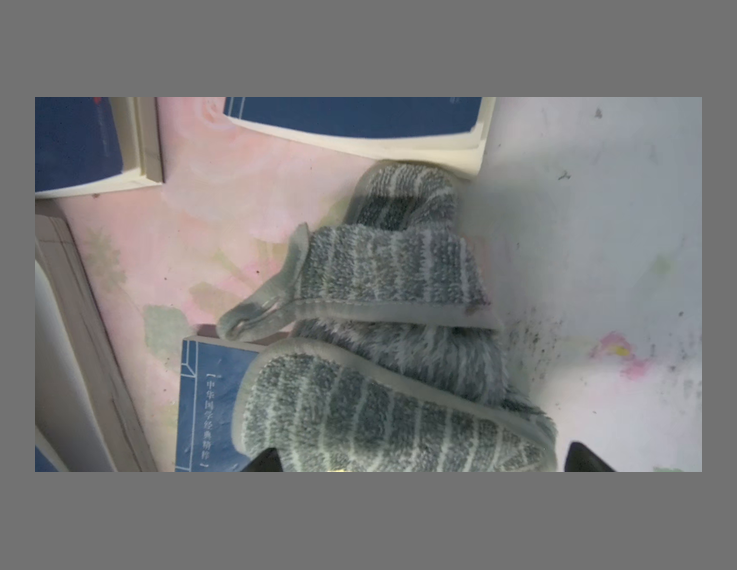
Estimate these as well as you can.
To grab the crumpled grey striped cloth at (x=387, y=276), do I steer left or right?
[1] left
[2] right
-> [1] left
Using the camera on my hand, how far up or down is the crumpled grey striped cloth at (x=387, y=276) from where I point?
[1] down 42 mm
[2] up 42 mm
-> [2] up 42 mm
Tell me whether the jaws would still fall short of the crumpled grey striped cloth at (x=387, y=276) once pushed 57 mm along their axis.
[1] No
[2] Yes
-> [1] No
